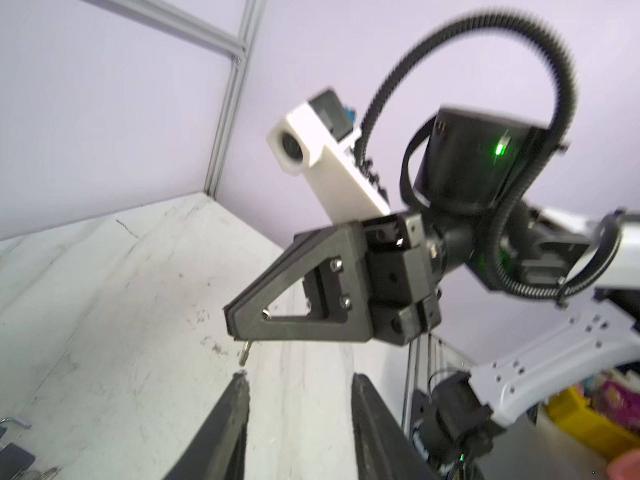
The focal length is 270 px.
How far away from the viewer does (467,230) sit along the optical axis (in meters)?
0.21

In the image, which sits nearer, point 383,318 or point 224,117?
point 383,318

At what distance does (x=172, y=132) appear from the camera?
2.061 feet

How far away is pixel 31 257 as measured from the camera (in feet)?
1.35

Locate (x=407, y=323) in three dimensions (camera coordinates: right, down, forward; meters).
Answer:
(0.047, 0.042, 0.151)

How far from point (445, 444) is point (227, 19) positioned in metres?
0.89

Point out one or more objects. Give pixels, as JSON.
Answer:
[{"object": "small silver key", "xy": [245, 355]}]

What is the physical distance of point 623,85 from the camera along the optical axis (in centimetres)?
50.9

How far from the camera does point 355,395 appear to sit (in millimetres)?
91

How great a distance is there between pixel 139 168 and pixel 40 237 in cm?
22.7

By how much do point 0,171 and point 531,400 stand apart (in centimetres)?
82.5

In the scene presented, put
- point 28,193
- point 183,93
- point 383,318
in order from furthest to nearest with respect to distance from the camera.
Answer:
point 183,93 → point 28,193 → point 383,318

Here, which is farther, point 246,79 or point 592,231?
point 246,79

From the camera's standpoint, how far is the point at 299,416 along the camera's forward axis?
421 millimetres

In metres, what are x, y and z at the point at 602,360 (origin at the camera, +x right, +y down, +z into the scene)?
(0.327, 0.131, 0.338)

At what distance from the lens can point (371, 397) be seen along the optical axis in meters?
0.08

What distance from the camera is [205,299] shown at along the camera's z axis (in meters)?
0.51

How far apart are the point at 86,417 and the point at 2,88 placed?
427mm
